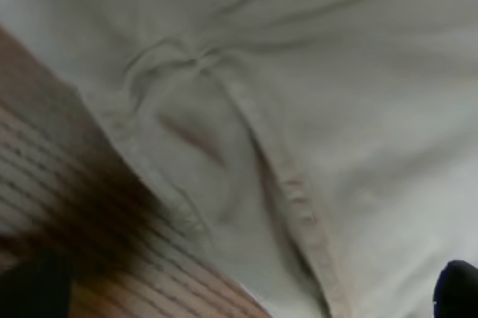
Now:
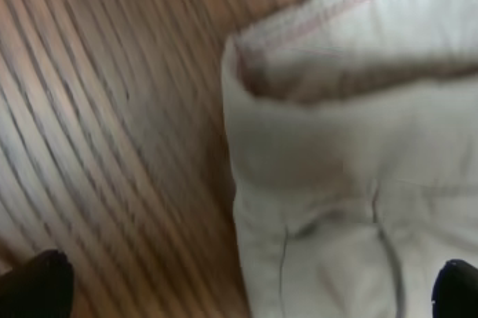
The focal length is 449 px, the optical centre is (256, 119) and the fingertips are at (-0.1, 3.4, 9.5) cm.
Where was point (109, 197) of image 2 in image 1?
[7, 154]
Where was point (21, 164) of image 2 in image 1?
out of view
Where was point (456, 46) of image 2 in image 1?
out of view
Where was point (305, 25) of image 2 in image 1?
out of view
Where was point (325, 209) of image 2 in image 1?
[138, 68]
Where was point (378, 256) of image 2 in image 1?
[211, 89]
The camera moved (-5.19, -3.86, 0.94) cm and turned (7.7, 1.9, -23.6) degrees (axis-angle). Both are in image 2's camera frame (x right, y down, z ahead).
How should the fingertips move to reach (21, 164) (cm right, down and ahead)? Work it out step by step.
In image 1: out of view, so can't triangulate
Depth: about 14.3 cm
Right of the camera = (x - centre x) * depth / focal length = (21 - 256) * 14.3 / 449 = -7.5 cm
Down from the camera = (y - centre y) * depth / focal length = (164 - 119) * 14.3 / 449 = 1.4 cm
Offset = (right, down, depth) - fingertips = (-7.5, 1.4, 14.3) - (-0.1, 3.4, 9.5) = (-7.4, -2.0, 4.8) cm
Between the fingers? no
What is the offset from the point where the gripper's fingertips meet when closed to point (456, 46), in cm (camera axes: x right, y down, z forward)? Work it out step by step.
In image 1: out of view, so can't triangulate
Depth: about 13.8 cm
Right of the camera = (x - centre x) * depth / focal length = (456 - 256) * 13.8 / 449 = 6.1 cm
Down from the camera = (y - centre y) * depth / focal length = (46 - 119) * 13.8 / 449 = -2.2 cm
Offset = (right, down, depth) - fingertips = (6.1, -2.2, 13.8) - (-0.1, 3.4, 9.5) = (6.2, -5.6, 4.3) cm
Between the fingers? no
